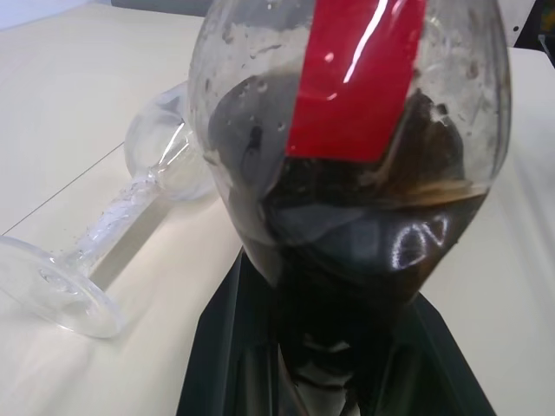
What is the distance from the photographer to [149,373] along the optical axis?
15.8cm

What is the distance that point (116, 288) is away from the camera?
0.190m

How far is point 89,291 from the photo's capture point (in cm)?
13.8

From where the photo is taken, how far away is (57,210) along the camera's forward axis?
23.6cm

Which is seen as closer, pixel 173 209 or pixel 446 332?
pixel 446 332

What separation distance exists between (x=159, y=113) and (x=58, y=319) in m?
0.130

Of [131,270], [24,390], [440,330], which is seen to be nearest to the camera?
[440,330]

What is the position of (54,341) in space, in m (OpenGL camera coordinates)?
(-0.110, -0.066, -0.168)

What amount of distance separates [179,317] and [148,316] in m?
0.016

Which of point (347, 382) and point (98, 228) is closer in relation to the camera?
point (347, 382)

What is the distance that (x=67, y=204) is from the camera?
0.788 feet

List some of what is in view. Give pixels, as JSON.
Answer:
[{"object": "wine glass", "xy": [130, 217]}, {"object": "red label strip", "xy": [355, 78]}]

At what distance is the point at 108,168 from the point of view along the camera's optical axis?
272mm

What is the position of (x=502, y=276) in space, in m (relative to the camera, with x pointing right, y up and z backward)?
(0.134, -0.039, -0.200)

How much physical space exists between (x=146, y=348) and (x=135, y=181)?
0.094m

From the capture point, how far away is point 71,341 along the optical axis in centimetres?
16.8

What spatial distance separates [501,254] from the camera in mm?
212

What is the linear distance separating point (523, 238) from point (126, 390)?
0.813 feet
